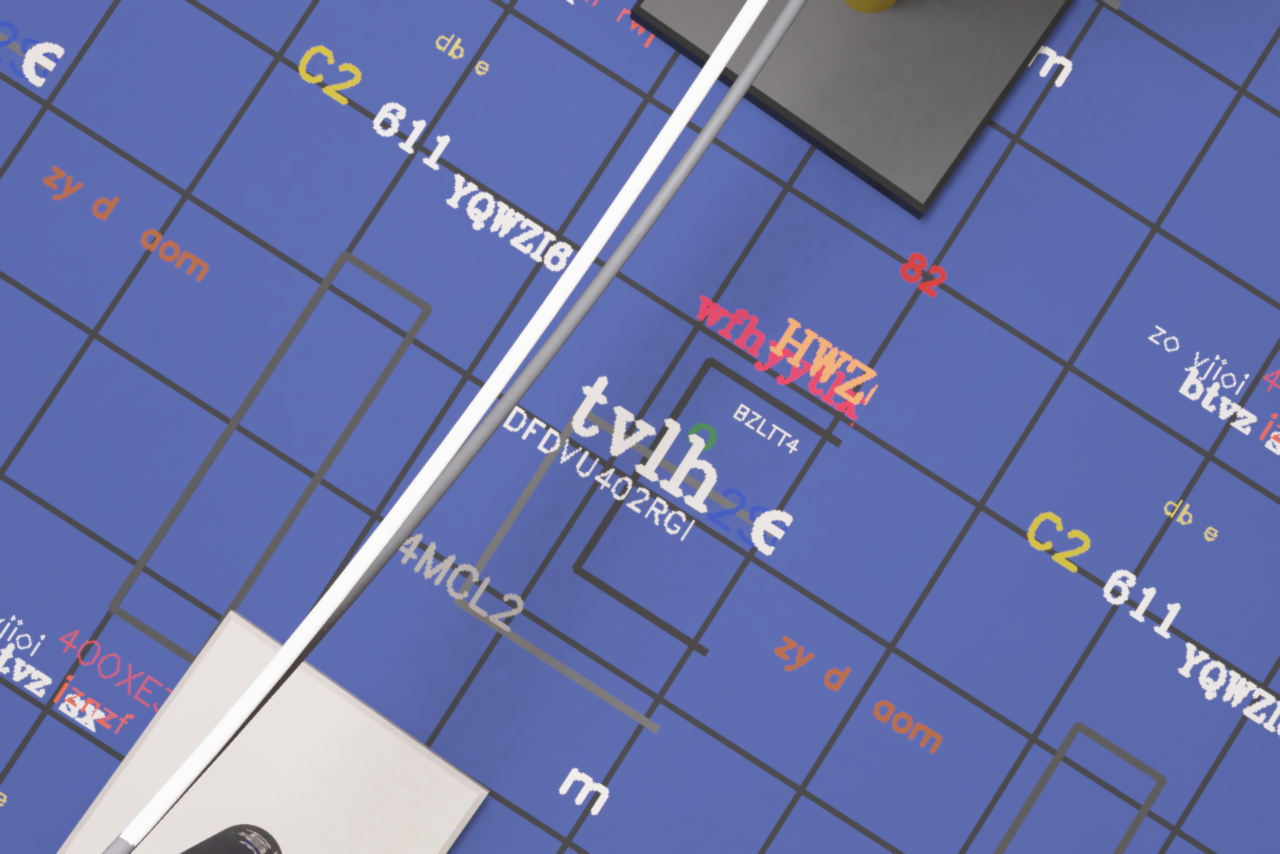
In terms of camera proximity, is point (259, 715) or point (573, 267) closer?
point (573, 267)

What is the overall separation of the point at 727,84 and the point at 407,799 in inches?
9.19

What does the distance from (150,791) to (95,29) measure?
229 millimetres

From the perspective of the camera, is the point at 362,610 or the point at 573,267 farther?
the point at 362,610

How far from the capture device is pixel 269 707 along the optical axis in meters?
0.77

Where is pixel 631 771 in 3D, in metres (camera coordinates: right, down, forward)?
(-0.003, 0.102, 0.790)

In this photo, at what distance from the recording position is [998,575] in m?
0.80

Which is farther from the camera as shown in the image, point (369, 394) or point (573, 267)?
point (369, 394)

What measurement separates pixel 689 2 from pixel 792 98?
0.04 metres

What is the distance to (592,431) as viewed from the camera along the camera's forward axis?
798mm

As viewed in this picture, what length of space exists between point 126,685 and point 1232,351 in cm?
34.6

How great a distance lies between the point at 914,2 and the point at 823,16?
0.091 feet

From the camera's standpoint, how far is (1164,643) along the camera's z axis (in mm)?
797

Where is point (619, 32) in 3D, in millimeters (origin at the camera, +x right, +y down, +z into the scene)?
(-6, -120, 808)

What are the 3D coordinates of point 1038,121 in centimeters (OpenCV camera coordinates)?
(12.1, -9.3, 80.9)

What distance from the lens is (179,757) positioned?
0.77 meters

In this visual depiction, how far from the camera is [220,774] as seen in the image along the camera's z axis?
772mm

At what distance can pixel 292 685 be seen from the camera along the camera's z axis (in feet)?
2.54

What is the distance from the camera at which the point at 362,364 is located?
798mm

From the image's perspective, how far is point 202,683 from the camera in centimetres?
77.4

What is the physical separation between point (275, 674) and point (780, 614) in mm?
336
